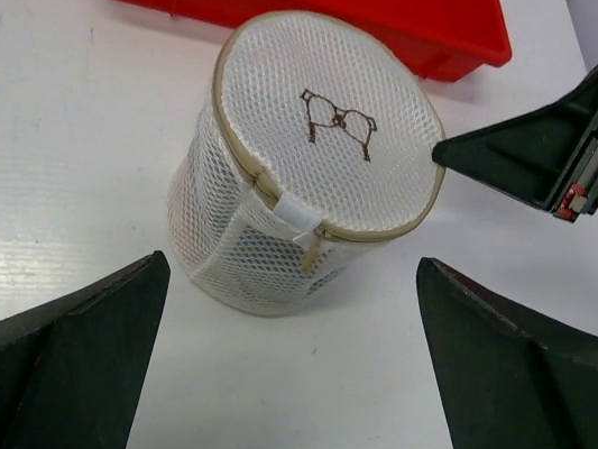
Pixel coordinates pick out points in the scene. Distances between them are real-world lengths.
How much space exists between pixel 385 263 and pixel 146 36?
30.3 cm

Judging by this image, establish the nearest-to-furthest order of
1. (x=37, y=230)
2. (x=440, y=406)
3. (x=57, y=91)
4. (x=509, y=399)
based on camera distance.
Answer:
(x=509, y=399) → (x=37, y=230) → (x=57, y=91) → (x=440, y=406)

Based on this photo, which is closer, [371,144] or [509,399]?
[509,399]

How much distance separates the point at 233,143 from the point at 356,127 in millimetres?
84

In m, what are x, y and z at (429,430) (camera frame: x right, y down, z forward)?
(0.120, 0.190, 0.406)

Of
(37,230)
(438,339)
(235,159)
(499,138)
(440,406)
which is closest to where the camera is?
(438,339)

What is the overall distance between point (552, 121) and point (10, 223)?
358 mm

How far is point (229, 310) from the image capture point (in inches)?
14.01

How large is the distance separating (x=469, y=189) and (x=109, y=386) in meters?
0.476

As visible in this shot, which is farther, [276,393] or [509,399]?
[276,393]

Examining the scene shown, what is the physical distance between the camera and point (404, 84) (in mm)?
304

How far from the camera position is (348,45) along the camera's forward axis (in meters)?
0.294

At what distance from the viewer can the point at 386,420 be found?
39.0 cm

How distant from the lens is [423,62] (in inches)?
19.14

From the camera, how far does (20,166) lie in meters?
0.317

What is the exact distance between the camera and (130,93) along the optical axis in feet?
1.198

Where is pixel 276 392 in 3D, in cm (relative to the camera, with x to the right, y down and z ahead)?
(-1.8, 13.4, 35.5)

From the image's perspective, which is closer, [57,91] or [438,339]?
[438,339]

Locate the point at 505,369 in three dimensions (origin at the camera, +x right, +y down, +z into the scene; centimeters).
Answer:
(4.0, 2.8, 8.4)

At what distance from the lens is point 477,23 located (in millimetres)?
512

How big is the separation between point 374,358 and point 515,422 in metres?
0.333

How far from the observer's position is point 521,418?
0.078 meters

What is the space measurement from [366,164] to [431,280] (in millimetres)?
142
